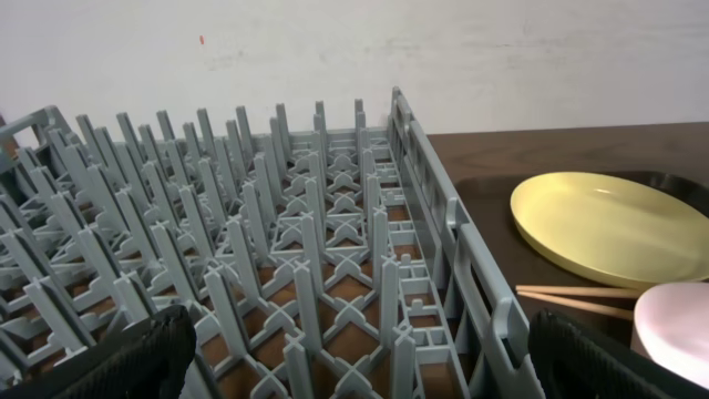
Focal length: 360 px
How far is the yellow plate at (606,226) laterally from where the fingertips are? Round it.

Right: 10 inches

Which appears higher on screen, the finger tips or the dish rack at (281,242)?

The dish rack at (281,242)

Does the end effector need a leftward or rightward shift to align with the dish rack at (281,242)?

Left

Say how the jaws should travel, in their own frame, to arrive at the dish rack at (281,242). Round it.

Left: 3 inches, down: 5 inches and forward: 9 inches

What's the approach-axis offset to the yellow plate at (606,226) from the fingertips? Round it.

About 10 inches

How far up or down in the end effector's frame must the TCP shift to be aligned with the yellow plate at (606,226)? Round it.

Down: 5 inches

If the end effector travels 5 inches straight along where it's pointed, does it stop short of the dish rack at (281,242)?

Yes

